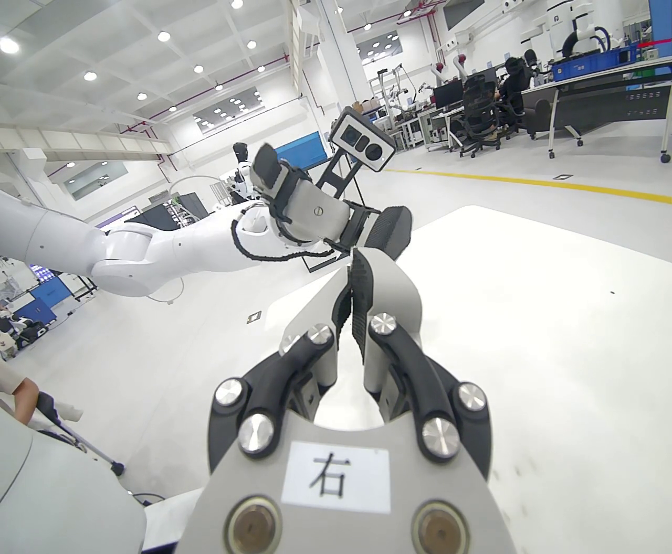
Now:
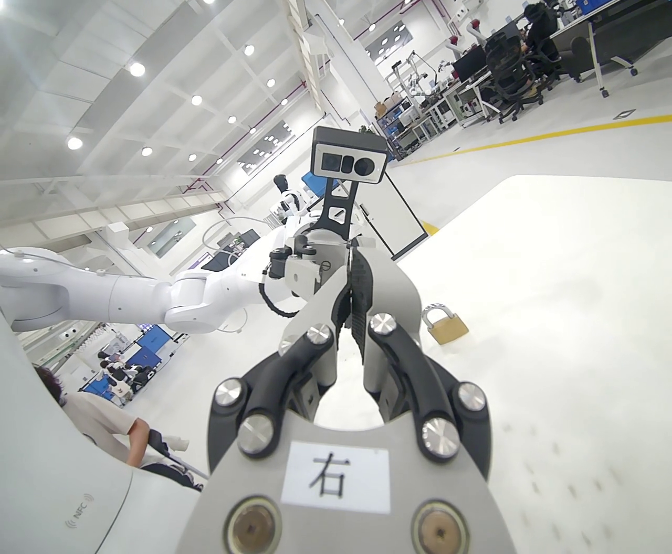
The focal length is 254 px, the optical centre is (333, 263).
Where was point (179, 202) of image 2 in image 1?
[113, 142]
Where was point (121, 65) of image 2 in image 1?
out of view
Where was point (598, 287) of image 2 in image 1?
[535, 311]
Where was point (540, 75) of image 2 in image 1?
[503, 124]
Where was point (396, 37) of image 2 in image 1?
[388, 45]
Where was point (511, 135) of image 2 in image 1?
[467, 169]
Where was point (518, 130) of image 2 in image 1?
[474, 166]
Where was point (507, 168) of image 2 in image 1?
[455, 197]
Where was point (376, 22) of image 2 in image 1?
[372, 23]
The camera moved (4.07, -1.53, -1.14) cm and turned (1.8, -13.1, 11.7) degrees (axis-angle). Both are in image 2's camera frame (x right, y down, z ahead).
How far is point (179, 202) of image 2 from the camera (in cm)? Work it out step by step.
Same point in image 1: (113, 142)
Lens distortion: too large to triangulate
Depth ≈ 529.9 cm
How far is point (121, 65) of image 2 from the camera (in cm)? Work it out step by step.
Same point in image 1: out of view, so can't triangulate
Depth ≈ 276.4 cm
